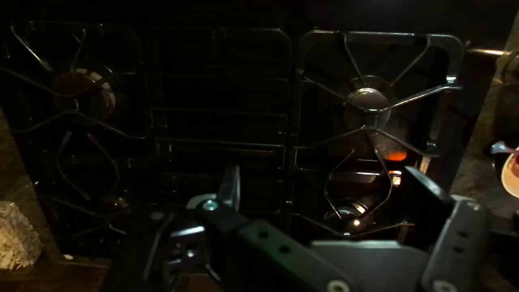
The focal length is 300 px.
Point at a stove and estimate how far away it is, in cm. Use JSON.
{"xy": [316, 98], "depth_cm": 44.6}
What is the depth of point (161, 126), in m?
0.482
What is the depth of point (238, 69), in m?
0.436
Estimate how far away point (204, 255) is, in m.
0.115
